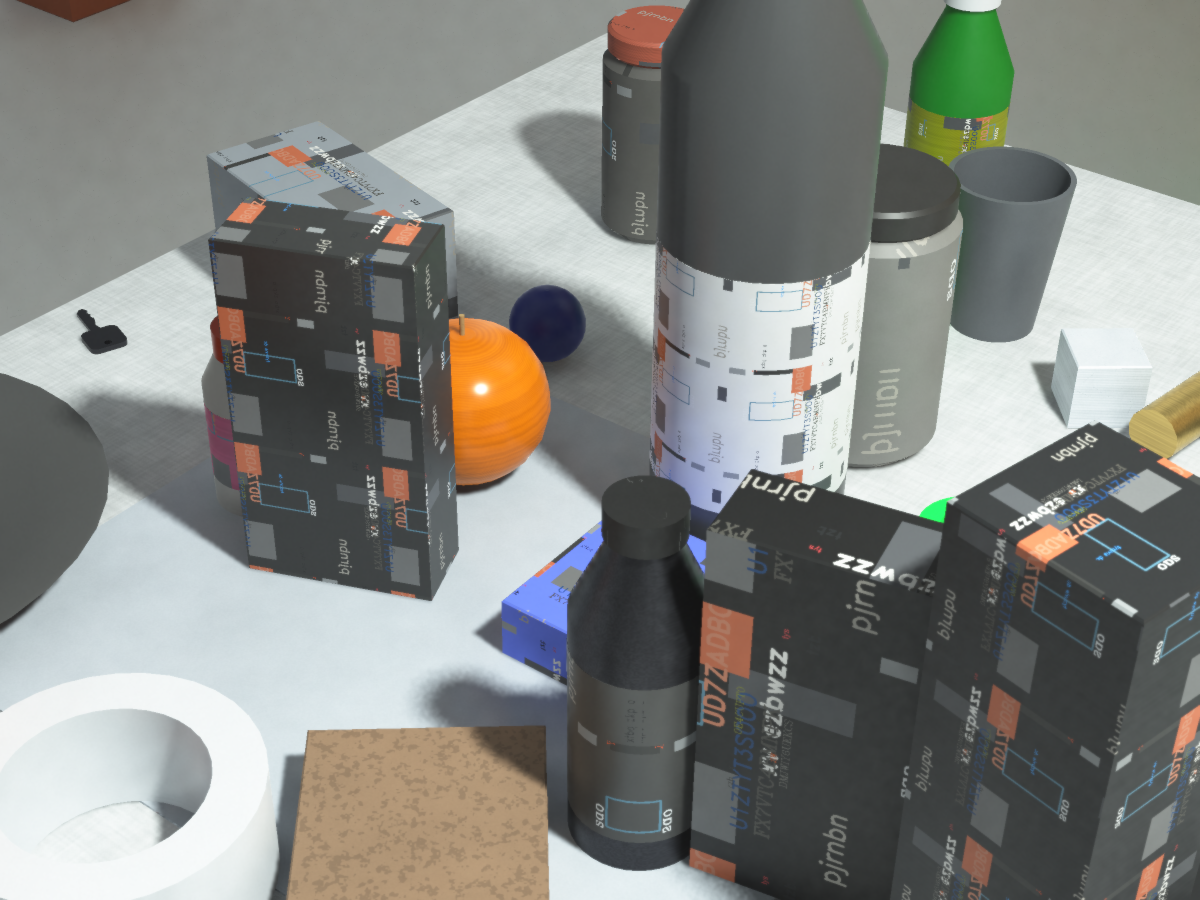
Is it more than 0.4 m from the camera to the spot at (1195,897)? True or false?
True

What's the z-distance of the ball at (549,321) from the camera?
0.961 m

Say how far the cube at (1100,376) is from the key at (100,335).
0.513 m

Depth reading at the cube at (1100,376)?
0.924 m

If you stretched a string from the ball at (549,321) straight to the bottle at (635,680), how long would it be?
0.348 m

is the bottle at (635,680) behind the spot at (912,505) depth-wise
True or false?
False

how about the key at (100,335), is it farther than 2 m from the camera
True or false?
False

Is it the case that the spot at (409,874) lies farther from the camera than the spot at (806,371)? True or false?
False

